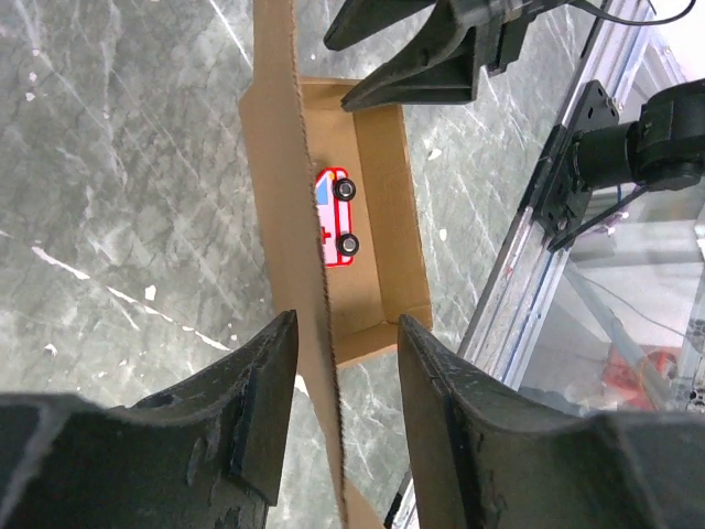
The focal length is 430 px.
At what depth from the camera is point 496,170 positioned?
1.391 ft

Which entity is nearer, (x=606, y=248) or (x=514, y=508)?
(x=514, y=508)

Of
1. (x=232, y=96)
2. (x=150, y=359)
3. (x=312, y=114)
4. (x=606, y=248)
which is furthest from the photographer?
(x=606, y=248)

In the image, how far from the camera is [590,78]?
1.670 feet

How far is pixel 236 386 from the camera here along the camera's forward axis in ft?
0.27

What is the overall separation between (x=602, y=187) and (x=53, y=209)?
50.4cm

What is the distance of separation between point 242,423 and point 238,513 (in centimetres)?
1.9

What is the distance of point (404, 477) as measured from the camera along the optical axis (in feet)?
1.21

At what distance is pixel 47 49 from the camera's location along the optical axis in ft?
0.76

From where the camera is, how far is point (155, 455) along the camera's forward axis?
0.161 ft

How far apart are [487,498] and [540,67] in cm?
50.5

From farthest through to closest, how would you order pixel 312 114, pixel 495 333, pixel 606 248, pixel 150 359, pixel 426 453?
pixel 606 248, pixel 495 333, pixel 312 114, pixel 150 359, pixel 426 453

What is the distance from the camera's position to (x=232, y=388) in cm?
8.1

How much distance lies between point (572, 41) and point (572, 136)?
0.12m

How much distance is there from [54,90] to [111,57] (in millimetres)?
37

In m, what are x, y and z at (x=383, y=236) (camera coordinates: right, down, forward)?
(0.024, -0.023, 0.327)

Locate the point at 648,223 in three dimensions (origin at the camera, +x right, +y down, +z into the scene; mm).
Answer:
(426, -63, 612)

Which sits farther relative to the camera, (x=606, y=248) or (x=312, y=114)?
(x=606, y=248)

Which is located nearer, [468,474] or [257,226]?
[468,474]

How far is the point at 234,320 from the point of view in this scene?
28.8cm

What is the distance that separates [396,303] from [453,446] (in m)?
0.26

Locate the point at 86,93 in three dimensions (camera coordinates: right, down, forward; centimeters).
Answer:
(-15.0, -9.8, 24.1)

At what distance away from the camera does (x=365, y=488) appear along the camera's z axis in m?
0.35
